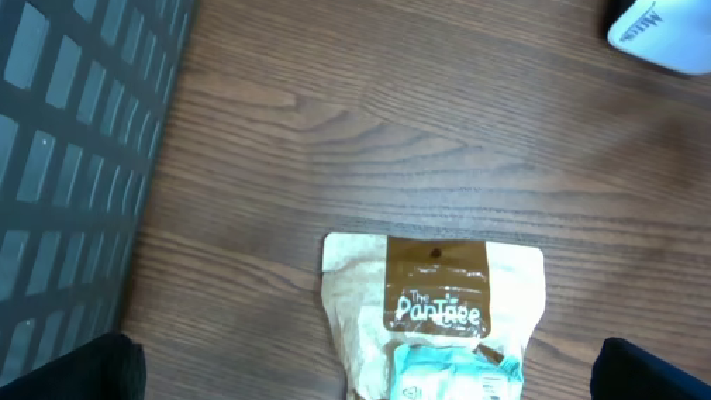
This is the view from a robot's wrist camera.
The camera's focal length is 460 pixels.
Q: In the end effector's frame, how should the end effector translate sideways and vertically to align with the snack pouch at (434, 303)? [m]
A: Move 0.049 metres to the right and 0.118 metres down.
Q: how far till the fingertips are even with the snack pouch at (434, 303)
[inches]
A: 6.5 inches more.
